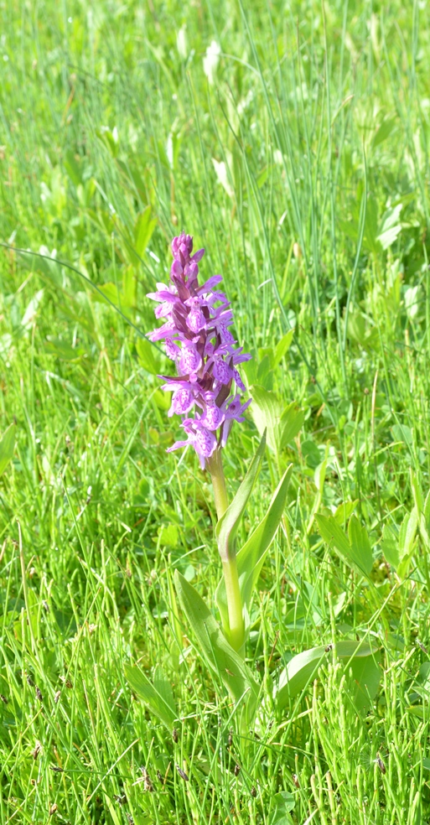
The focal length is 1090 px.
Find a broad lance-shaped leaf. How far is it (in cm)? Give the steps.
Position in the image: (256, 550)
Endpoints: (222, 622), (291, 464)
Apparent span = sqrt((291 - 222)^2 + (622 - 464)^2) = 172 px
True span ≈ 5.9 cm
Distance = focal length * true span / apparent span = 1090 * 5.9 / 172 = 37.4 cm
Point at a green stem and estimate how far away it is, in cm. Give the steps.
Position in the image: (231, 557)
Endpoints: (215, 451), (240, 651)
Apparent span = sqrt((240 - 215)^2 + (651 - 451)^2) = 202 px
True span ≈ 6.9 cm
Distance = focal length * true span / apparent span = 1090 * 6.9 / 202 = 37.2 cm
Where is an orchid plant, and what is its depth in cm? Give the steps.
Position in the image: (209, 437)
Endpoints: (189, 236), (253, 715)
Apparent span = sqrt((253 - 189)^2 + (715 - 236)^2) = 483 px
True span ≈ 16.3 cm
Distance = focal length * true span / apparent span = 1090 * 16.3 / 483 = 36.8 cm
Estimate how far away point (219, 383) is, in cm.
36.1
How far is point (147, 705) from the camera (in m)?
0.38
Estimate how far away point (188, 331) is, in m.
0.35
